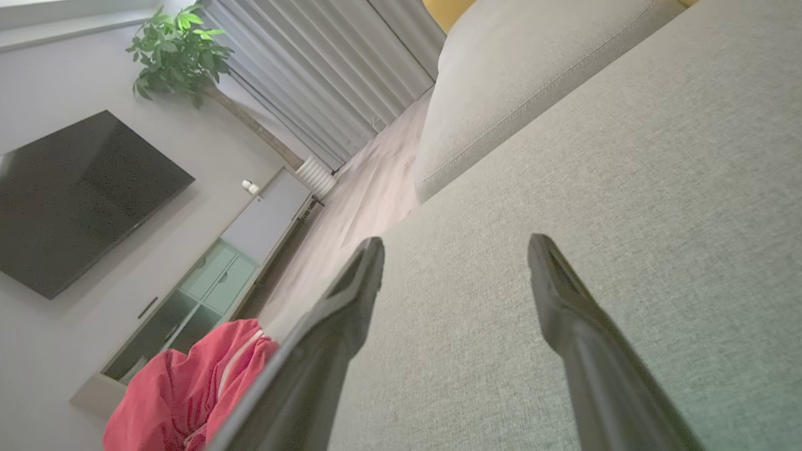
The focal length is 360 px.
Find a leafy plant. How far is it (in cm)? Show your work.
Location: (177, 54)
Edge pixels: (140, 96), (208, 28)
Size in the image = sqrt((208 - 140)^2 + (96 - 28)^2) = 96 px
Physical size: about 79.3 cm
Depth = focal length * physical size / size in the image = 360 * 79.3 / 96 = 297.4 cm
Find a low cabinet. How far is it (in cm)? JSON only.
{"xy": [226, 256], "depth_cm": 226.3}
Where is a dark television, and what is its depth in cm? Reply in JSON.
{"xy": [65, 196], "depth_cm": 194.6}
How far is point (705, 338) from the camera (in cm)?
14.6
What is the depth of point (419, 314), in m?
0.29
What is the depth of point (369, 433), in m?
0.24
